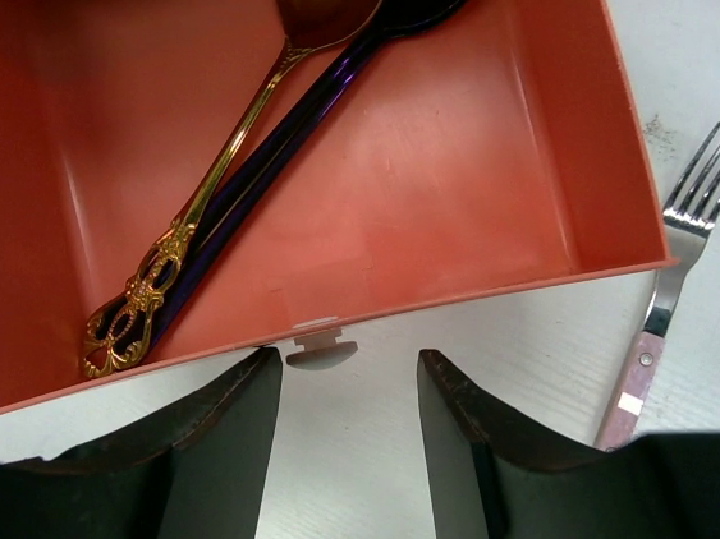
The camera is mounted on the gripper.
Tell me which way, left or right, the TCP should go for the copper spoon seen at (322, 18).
left
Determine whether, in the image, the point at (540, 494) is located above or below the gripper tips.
below
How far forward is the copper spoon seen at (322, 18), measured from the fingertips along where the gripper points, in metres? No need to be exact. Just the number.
0.11
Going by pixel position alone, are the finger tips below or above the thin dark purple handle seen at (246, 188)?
below
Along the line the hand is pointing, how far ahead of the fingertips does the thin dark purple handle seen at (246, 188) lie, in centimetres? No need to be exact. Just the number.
6
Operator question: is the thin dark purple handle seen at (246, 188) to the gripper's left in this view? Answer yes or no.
yes
